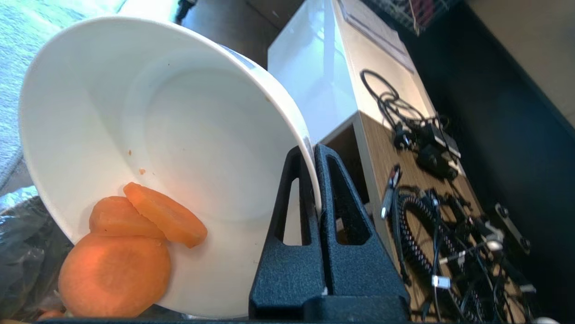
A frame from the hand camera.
the spot at (204, 122) camera range	6 in.
the spot at (557, 87) distance to camera	27 in.
shallower of the spot at (17, 54) and the spot at (511, 300)	The spot at (511, 300).
nearer item, the spot at (551, 232) vs the spot at (545, 73)	The spot at (551, 232).
direct distance the spot at (551, 232)–the spot at (485, 111)	14 in.
the spot at (17, 54) distance from the spot at (204, 122)	31 in.
camera-to-spot at (485, 111) distance	32 in.
